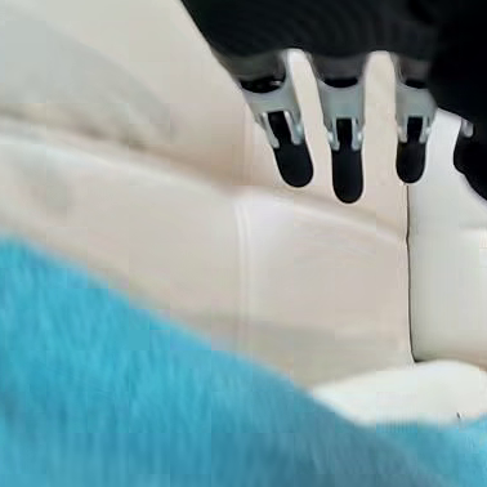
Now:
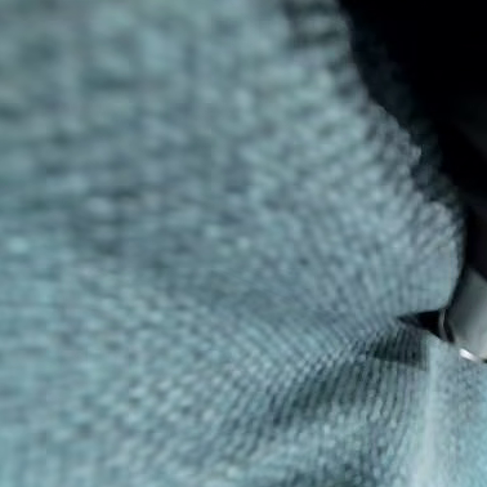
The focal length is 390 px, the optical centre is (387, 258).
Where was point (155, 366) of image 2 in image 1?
out of view
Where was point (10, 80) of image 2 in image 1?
out of view
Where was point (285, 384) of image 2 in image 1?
out of view
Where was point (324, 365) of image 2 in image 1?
out of view
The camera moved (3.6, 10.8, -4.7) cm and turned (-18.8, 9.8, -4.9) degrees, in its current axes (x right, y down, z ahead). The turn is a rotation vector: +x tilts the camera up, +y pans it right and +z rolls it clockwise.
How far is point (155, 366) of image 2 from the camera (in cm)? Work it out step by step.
Match in image 1: out of view, so can't triangulate
Estimated depth ≈ 6.1 cm
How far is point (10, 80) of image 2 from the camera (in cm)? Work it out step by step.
Match in image 1: out of view, so can't triangulate
Estimated depth ≈ 4.0 cm
